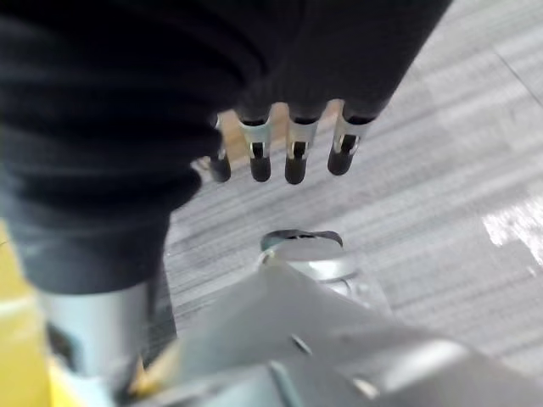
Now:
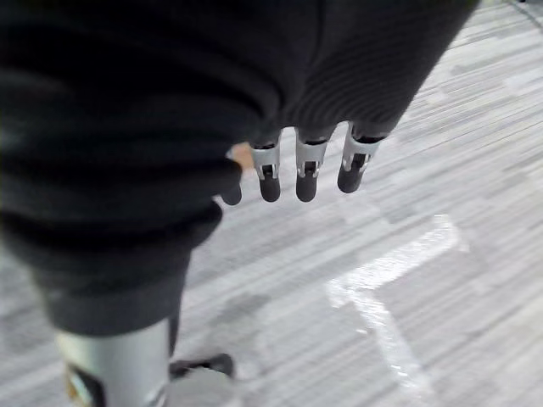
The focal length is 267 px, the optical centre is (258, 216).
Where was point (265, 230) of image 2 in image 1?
[402, 161]
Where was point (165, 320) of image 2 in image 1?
on the gripper
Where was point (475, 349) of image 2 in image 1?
out of view
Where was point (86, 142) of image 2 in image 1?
on the gripper
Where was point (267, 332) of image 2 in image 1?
[410, 270]
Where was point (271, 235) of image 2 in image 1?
[410, 166]
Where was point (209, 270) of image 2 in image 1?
[340, 207]
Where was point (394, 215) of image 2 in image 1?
out of view
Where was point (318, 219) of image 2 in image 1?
[471, 144]
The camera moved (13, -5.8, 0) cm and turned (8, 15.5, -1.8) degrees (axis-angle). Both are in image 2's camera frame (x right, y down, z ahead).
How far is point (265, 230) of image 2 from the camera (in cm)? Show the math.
In image 1: (402, 161)
Lens distortion: small
Without the rotation = (402, 161) rotated by (-8, -15.5, 1.8) degrees = (318, 206)
Parallax in x = 318 - 265 = 53 px
Pixels from centre = 318 - 258 = 60 px
Depth = (focal length * move right - pixels from centre * move ahead) / parallax = (267 * 13 - 60 * 0) / 53 = (3471 - 0) / 53 = 3471 / 53 = 65.5 cm
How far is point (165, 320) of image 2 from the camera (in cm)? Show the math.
In image 1: it moves with the camera, so can't triangulate
Depth: about 7.1 cm
